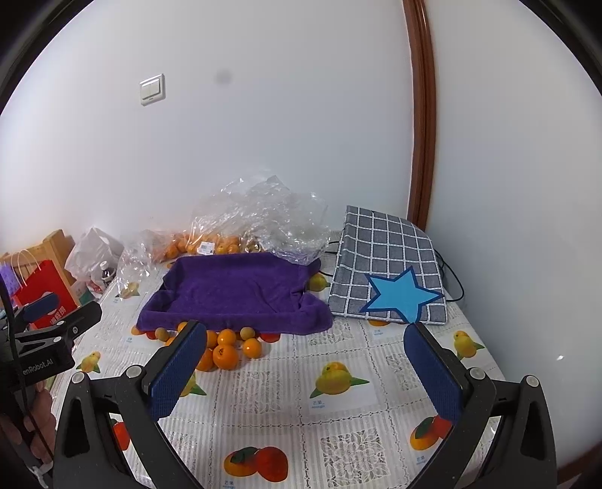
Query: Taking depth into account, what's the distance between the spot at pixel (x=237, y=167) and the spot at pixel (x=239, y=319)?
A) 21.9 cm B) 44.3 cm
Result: B
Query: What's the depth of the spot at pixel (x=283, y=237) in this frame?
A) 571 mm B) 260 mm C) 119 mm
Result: A
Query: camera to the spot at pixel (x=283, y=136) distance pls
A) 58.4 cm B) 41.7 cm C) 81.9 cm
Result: A
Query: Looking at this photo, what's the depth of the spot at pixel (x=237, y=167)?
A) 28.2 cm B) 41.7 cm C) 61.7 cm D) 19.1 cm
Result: C
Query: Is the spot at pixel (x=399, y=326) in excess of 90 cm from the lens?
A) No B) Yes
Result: A
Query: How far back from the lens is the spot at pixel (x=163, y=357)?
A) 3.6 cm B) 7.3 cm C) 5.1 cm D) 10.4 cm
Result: B
